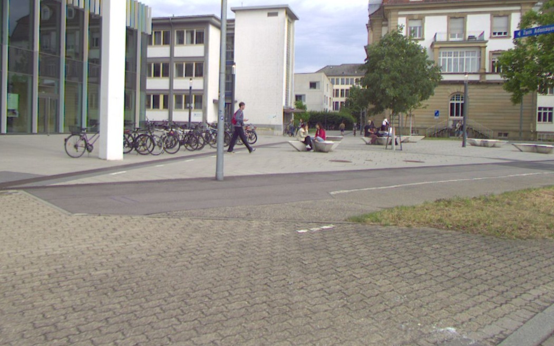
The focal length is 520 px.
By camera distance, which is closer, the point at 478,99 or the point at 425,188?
the point at 425,188

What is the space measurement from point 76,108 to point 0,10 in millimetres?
8679

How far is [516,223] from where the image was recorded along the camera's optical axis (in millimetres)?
8124

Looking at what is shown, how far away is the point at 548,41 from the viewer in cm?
4456

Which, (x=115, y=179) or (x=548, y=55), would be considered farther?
(x=548, y=55)

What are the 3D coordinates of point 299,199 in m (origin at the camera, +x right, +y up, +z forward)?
(0.37, -0.45, 9.44)

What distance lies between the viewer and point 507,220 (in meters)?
8.25

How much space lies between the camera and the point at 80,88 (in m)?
32.4

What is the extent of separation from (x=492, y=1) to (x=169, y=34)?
35594 millimetres

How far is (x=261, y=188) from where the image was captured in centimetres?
1048

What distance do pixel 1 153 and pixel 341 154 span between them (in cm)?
1217

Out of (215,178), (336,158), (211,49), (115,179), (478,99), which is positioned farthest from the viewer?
(478,99)

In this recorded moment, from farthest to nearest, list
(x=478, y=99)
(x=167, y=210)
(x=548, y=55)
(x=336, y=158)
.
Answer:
1. (x=478, y=99)
2. (x=548, y=55)
3. (x=336, y=158)
4. (x=167, y=210)

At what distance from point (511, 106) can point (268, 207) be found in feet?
182

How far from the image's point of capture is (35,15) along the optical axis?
2714 centimetres

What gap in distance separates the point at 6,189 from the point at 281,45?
1851 inches

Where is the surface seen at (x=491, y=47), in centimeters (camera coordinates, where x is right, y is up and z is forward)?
(2338, 1352, 6091)

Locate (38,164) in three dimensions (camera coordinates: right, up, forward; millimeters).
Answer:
(-6016, 182, 12548)

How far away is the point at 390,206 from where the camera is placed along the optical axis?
9.41m

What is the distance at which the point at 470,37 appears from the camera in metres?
61.1

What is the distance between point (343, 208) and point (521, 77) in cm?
4306

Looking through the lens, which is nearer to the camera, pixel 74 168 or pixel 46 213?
pixel 46 213

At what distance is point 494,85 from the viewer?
58.0 meters
